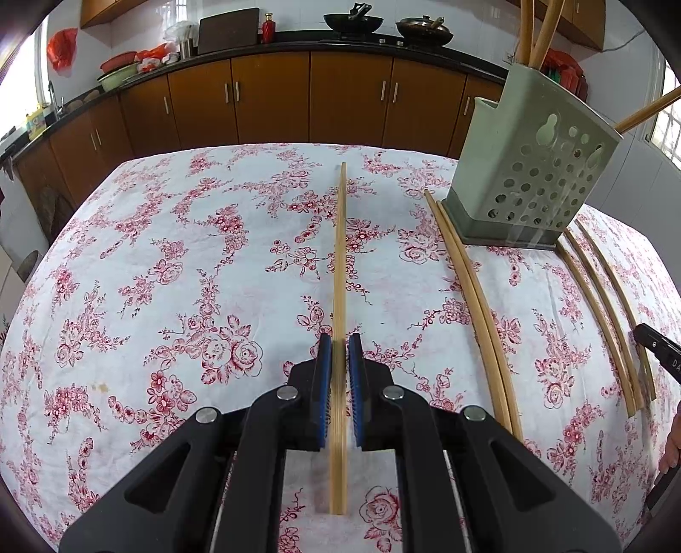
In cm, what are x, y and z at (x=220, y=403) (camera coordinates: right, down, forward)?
(-5.7, 6.0, 10.5)

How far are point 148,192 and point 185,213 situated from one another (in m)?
0.080

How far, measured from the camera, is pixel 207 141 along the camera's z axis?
3.838 ft

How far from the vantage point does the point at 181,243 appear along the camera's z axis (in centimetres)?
16.9

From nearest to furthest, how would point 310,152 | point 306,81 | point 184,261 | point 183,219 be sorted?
point 184,261 < point 183,219 < point 310,152 < point 306,81

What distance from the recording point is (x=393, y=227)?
0.632ft

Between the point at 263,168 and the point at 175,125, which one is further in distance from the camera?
the point at 175,125

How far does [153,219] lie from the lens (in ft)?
0.605

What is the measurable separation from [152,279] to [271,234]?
9.2cm

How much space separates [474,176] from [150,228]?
0.261 m

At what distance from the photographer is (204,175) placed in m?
0.229

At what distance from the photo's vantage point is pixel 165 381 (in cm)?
10.6

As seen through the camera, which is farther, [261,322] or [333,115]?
[333,115]

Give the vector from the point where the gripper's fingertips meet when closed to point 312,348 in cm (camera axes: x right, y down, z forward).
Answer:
(-1.4, 0.2, -0.1)

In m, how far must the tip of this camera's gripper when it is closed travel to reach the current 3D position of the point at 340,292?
0.033

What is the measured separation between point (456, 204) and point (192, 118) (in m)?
1.445

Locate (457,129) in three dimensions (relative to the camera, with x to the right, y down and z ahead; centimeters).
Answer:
(62.1, -77.5, 113.2)

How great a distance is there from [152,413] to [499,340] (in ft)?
0.641

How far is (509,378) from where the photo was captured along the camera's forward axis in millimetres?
117

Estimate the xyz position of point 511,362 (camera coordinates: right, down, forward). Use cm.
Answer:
(10.3, 5.2, 12.7)

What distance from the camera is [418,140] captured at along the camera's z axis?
1.205 meters

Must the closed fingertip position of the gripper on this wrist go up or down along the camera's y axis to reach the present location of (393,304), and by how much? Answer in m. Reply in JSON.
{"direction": "up", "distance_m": 0.019}

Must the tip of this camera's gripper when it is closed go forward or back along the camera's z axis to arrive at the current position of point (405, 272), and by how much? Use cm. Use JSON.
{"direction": "forward", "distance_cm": 3.5}

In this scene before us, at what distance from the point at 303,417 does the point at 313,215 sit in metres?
0.152

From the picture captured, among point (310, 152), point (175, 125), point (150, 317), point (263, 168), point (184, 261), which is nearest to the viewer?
point (150, 317)

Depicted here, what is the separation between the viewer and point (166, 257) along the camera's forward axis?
0.522ft

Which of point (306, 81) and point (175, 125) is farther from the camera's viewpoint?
point (175, 125)
